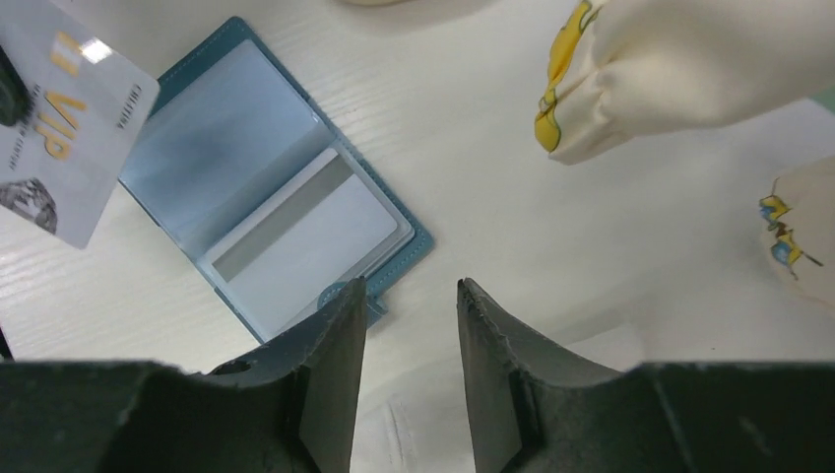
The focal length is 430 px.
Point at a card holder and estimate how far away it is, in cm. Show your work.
Pixel: (247, 176)
Edges: (161, 78), (374, 321)
Apparent size = √((374 - 161)² + (321 - 78)²) = 323 px
True size ≈ 16.8 cm
Depth = focal length · true size / apparent size = 430 · 16.8 / 323 = 22.4 cm
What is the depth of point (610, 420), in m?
0.038
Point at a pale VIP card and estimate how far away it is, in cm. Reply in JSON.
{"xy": [65, 148], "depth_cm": 14.6}
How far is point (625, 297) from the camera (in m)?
0.224
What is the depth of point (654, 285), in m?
0.224
